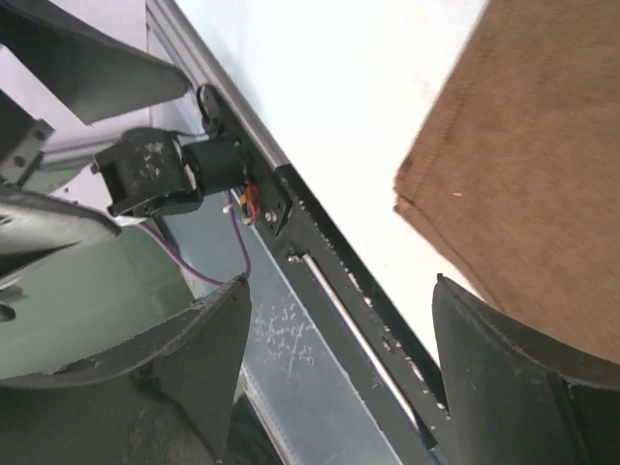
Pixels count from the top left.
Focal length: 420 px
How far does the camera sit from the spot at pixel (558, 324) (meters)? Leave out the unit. 0.234
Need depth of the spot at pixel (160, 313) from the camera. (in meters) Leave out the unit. 1.644
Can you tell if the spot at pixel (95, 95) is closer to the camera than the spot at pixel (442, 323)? no
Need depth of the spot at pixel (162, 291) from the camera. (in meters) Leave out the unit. 1.628
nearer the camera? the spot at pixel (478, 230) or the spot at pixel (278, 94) spot at pixel (478, 230)
